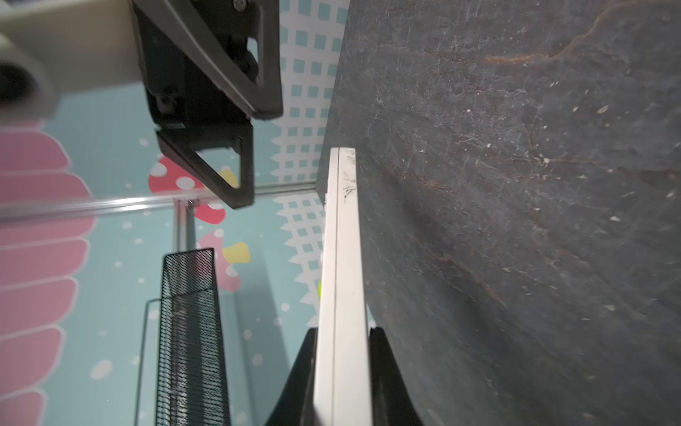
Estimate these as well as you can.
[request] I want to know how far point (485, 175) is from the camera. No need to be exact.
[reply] 30cm
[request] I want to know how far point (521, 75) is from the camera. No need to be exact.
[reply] 26cm
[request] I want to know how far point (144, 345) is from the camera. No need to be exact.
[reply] 49cm
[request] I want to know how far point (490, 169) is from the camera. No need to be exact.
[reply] 30cm
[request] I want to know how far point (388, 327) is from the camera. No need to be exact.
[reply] 54cm
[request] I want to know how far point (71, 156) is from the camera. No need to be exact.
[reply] 57cm
